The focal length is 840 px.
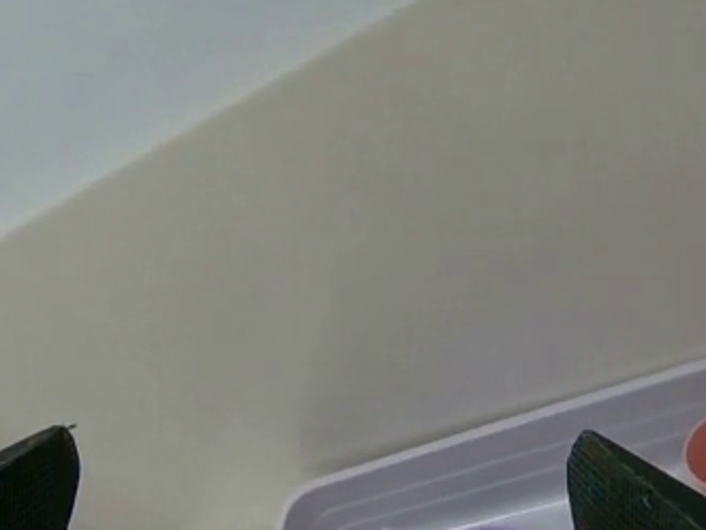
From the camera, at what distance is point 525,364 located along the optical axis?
2.787 ft

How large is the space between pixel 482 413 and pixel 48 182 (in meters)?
0.506

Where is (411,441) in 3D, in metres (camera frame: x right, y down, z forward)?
(0.067, 0.201, 0.945)

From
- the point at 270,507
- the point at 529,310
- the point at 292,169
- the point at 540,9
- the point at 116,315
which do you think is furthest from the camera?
the point at 270,507

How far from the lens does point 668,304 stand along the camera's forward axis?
2.548ft

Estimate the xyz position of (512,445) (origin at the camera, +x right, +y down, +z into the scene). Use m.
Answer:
(0.171, 0.195, 0.891)

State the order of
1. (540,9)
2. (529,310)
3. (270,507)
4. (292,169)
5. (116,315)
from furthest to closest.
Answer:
(270,507) → (116,315) → (529,310) → (292,169) → (540,9)

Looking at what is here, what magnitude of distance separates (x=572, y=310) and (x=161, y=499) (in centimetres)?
59.4

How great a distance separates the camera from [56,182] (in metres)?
0.828

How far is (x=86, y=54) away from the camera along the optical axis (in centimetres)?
74.8

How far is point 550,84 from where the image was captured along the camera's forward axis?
66.4cm

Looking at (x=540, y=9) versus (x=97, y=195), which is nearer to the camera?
(x=540, y=9)

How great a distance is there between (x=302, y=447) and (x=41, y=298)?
337 mm

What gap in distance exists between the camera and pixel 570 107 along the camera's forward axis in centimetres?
67.4

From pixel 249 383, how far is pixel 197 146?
0.291 metres

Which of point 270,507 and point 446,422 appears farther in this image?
point 270,507

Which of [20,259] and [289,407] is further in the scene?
[289,407]

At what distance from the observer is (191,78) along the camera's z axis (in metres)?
0.747

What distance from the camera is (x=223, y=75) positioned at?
741mm

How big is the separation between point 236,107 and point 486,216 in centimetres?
23.5

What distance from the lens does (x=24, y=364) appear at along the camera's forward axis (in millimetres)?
948

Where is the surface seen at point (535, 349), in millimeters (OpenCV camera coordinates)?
(182, 85, 834)

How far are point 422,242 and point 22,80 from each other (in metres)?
0.390
